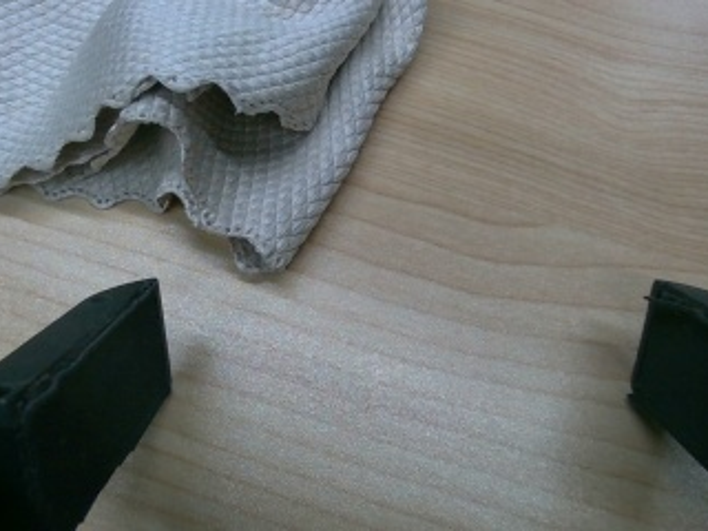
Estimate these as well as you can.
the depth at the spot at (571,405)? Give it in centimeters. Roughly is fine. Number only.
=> 9
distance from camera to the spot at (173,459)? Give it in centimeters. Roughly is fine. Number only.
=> 9
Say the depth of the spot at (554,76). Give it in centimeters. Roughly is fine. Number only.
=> 13
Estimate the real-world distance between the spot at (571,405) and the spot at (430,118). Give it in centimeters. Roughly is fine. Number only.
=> 8
